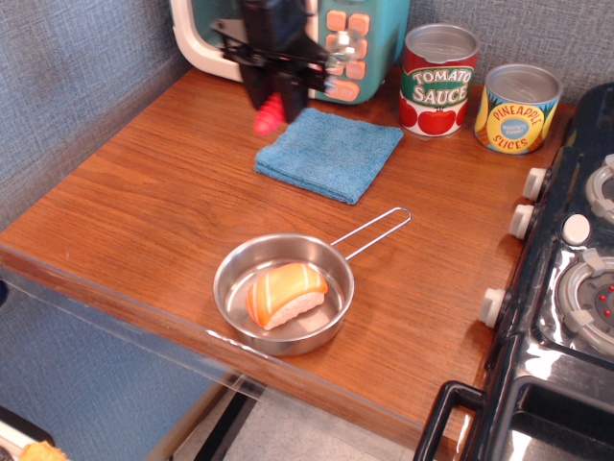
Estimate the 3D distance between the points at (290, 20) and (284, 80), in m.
0.042
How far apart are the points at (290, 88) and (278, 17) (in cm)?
5.2
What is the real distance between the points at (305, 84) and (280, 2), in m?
0.062
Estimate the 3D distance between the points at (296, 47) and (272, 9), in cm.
3.5
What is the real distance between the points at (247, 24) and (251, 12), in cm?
1.4
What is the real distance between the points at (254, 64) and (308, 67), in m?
0.046
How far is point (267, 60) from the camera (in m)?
0.445
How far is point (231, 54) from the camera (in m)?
0.461
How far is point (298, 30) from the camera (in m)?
0.433
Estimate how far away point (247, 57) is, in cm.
44.8
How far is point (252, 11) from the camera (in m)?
0.401
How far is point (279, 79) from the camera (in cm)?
43.4
